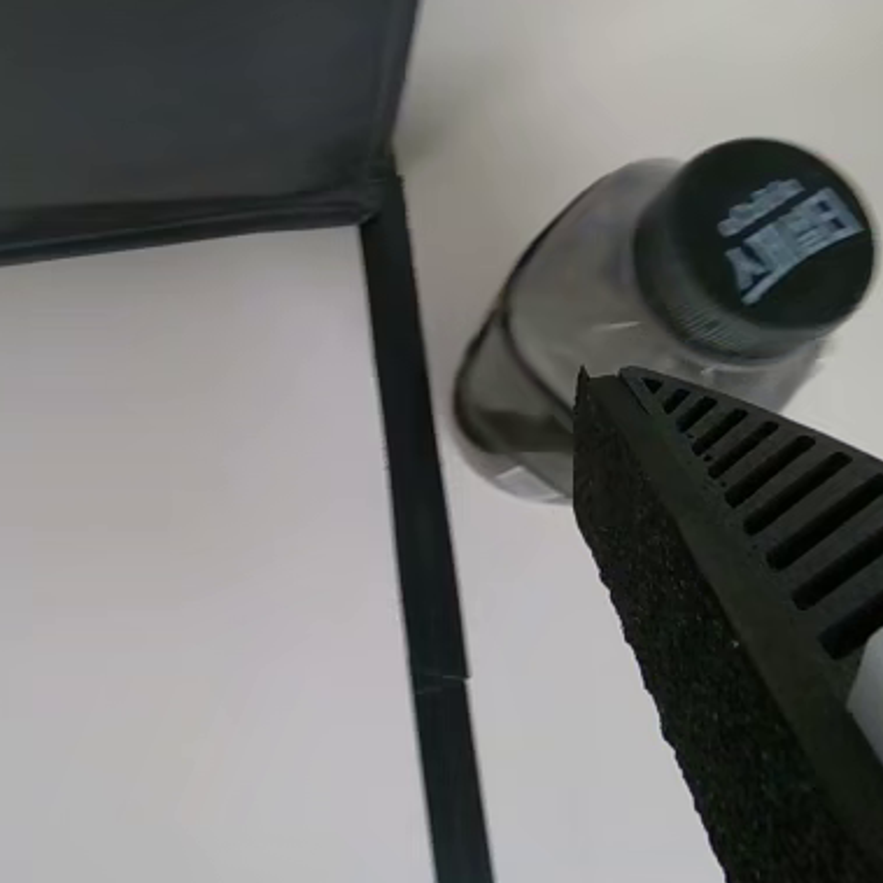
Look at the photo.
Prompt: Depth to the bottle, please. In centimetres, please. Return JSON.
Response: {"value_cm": 16.0}

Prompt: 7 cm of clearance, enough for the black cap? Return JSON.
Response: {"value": true}

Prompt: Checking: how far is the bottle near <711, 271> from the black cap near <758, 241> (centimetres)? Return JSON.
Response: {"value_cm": 1.0}

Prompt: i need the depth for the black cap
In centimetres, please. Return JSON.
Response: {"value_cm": 16.1}

